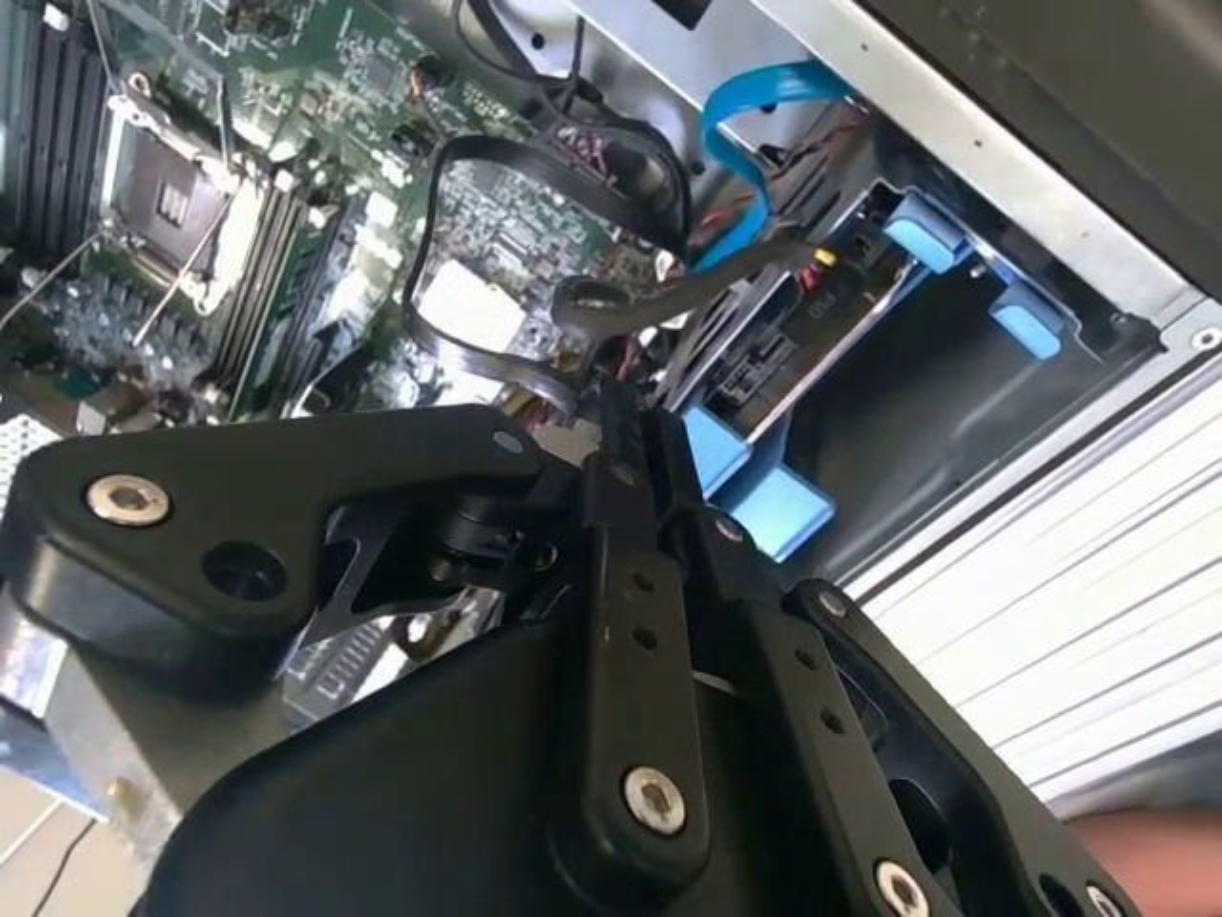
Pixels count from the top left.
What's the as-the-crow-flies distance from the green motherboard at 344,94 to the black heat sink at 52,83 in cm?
15.3 centimetres
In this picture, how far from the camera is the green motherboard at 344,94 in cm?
32.5 centimetres
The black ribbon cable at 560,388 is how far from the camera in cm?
15.3 centimetres
